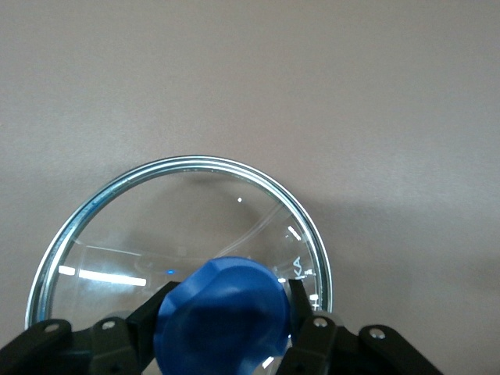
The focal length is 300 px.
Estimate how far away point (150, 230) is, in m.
0.243
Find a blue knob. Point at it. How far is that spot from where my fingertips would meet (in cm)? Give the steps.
Where the fingertips would meet: at (233, 305), depth: about 16.4 cm
Blue knob: at (223, 320), depth: about 12.9 cm
Ahead = object depth - fingertip depth = 12.9 - 16.4 = -3.5 cm
Right of the fingertips: about -0.2 cm
Down from the fingertips: about -0.7 cm
Distance = sqrt(ahead^2 + right^2 + down^2) = sqrt((-3.5)^2 + (-0.2)^2 + (-0.7)^2) = 3.6 cm
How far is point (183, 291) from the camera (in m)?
0.128
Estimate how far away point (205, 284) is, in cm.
12.7
